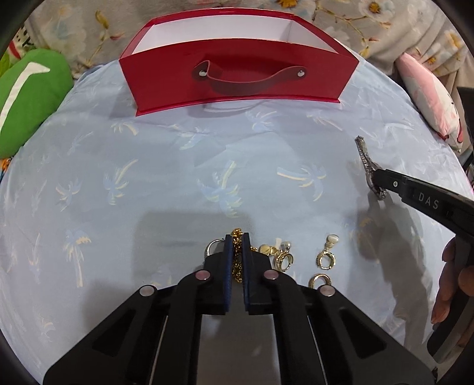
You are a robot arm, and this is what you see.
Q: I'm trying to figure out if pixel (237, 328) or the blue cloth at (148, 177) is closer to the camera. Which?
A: Pixel (237, 328) is in front.
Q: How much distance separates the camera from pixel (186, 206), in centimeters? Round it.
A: Somewhere near 14 centimeters.
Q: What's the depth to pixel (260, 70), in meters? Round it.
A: Depth: 0.19 meters.
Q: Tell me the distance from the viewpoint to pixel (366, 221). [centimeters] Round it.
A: It's 14 centimeters away.
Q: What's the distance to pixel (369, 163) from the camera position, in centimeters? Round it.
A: About 17 centimeters.
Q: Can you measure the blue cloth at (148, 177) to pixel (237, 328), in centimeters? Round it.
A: I get 15 centimeters.
